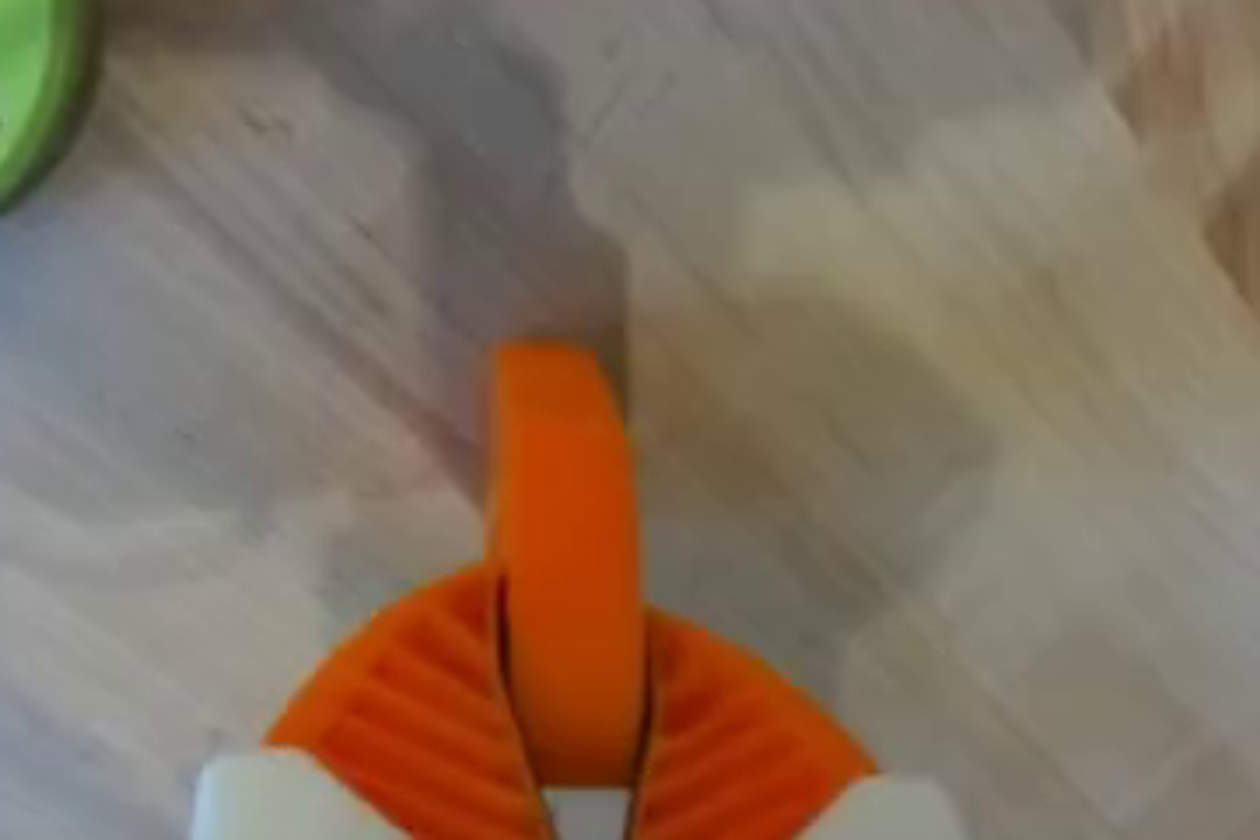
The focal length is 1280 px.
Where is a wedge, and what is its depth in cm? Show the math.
Position in the image: (565, 561)
Opposite edges: (495, 571), (638, 558)
Apparent size = √((638 − 495)² + (571 − 558)²) = 144 px
Physical size ≈ 2.1 cm
Distance = focal length × physical size ÷ apparent size = 1280 × 2.1 ÷ 144 = 18.7 cm
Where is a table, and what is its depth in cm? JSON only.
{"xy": [1198, 404], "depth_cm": 27.4}
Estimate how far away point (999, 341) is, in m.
0.26
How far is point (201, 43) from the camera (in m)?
0.21
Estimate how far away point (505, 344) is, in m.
0.24
